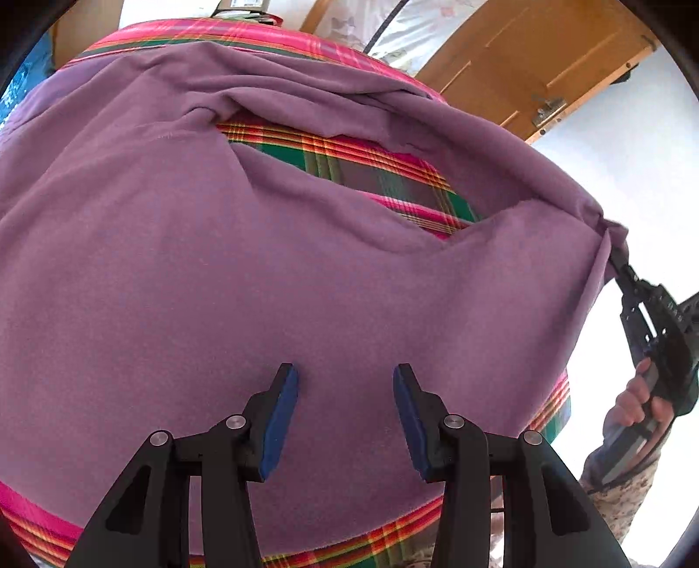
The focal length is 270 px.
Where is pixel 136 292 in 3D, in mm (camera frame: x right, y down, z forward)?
(-98, -4, 96)

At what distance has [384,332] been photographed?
0.495ft

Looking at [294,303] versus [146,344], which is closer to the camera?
[146,344]

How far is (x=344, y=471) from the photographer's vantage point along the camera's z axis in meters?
0.112

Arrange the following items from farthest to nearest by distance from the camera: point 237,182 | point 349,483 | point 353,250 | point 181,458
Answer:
point 353,250 > point 237,182 > point 349,483 > point 181,458

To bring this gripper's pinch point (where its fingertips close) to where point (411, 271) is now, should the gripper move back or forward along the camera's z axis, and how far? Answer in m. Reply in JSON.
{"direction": "forward", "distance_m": 0.044}

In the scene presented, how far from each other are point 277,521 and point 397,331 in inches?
4.76

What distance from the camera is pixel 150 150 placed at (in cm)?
10.9

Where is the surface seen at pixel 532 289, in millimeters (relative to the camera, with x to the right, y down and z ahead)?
(125, -8, 152)

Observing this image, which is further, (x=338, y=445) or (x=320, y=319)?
(x=320, y=319)

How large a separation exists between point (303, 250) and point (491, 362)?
12.9 cm

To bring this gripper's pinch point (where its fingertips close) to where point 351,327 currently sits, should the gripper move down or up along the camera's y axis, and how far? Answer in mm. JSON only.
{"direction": "up", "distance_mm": 20}

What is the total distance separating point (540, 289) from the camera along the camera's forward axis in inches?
5.94

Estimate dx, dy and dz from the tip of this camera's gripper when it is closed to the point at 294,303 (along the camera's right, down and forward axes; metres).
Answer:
(-0.027, -0.033, 0.005)

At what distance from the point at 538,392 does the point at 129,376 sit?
0.224 m

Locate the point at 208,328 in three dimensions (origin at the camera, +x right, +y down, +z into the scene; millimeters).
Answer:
(-64, 13, 111)

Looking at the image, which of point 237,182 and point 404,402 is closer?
point 404,402

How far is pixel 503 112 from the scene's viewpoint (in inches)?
30.50

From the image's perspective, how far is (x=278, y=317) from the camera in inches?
5.08

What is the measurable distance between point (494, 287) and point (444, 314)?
40mm

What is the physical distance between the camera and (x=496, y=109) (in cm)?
80.4

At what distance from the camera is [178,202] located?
0.115m

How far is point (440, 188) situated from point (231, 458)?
0.292 m

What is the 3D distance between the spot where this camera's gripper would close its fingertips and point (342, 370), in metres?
0.004

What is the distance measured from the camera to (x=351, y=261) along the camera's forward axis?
16.1cm

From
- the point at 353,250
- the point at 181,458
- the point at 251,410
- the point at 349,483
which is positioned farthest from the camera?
the point at 353,250

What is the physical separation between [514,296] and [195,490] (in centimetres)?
20.6
